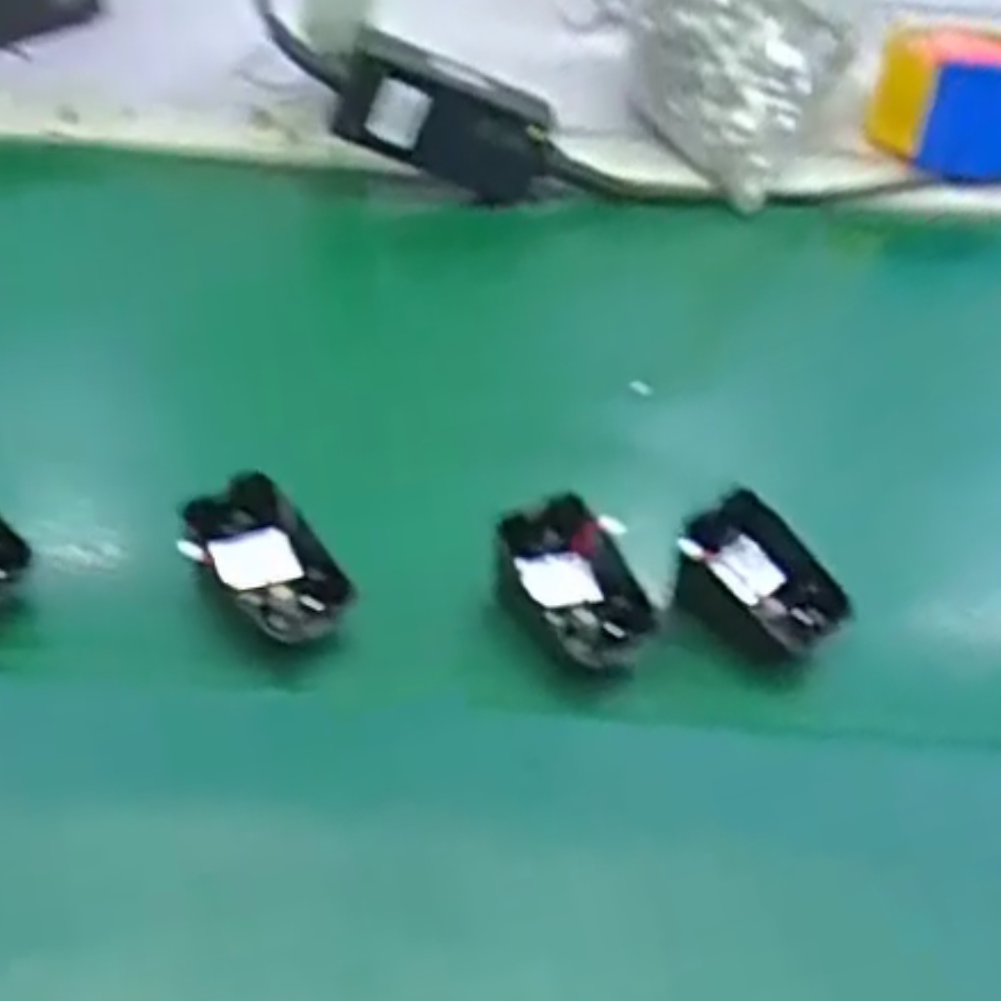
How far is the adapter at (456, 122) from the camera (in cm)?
71.6
